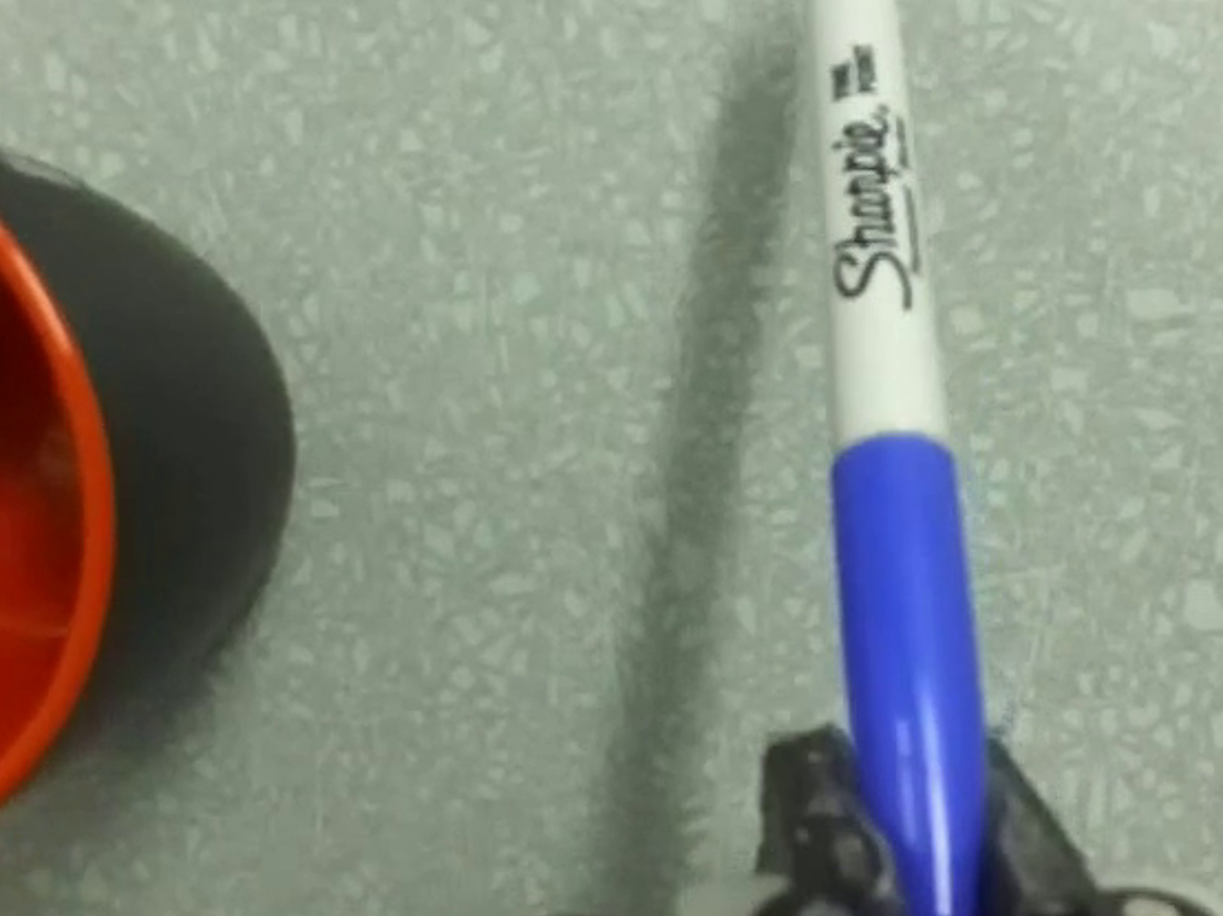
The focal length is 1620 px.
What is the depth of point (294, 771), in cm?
26.6
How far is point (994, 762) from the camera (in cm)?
15.9
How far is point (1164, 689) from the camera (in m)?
0.240
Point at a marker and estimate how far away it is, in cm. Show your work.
Location: (897, 482)
Endpoints: (835, 422), (945, 409)
Span in pixels = √((945 - 835)² + (422 - 409)²) = 111 px
Physical span ≈ 1.2 cm
Depth = focal length · physical span / span in pixels = 1620 · 1.2 / 111 = 17.5 cm
